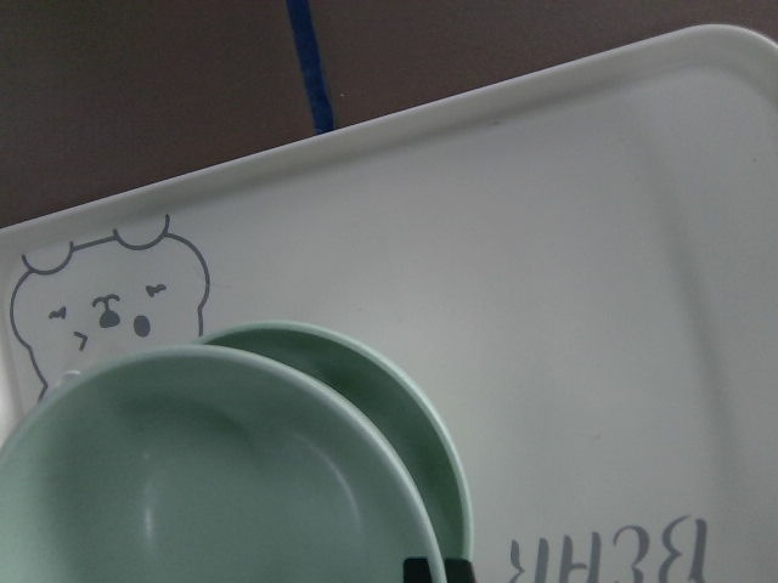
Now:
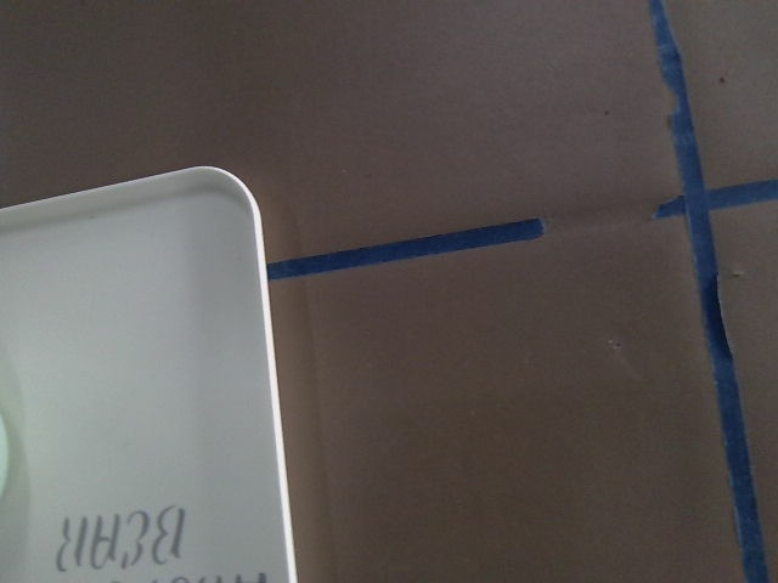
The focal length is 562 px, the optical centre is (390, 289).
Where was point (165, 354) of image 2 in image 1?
[646, 307]
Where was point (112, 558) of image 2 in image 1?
out of view
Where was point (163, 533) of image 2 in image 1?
[674, 554]
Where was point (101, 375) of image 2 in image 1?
[544, 345]
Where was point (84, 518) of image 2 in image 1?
[542, 540]
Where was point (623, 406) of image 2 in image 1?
out of view
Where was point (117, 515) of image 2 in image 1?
[595, 534]
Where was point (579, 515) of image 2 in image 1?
out of view
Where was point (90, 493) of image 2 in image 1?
[548, 506]
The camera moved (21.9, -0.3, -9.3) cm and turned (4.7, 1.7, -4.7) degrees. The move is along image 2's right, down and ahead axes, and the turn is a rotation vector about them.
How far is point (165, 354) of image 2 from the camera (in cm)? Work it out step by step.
In image 1: (646, 307)
Lens distortion: small
With the camera's turn undone = (646, 307) rotated by (-4.7, -1.7, 4.7) degrees = (624, 373)
Parallax in x = 624 - 165 = 459 px
Pixels from centre = 624 - 390 = 234 px
Depth = (focal length × move right - pixels from centre × move ahead) / parallax = (562 × 21.9 - 234 × (-9.3)) / 459 = (12307.8 - (-2176.2)) / 459 = 14484 / 459 = 31.6 cm
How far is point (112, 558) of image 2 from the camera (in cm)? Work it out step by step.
In image 1: out of view, so can't triangulate
Estimated depth ≈ 31.0 cm
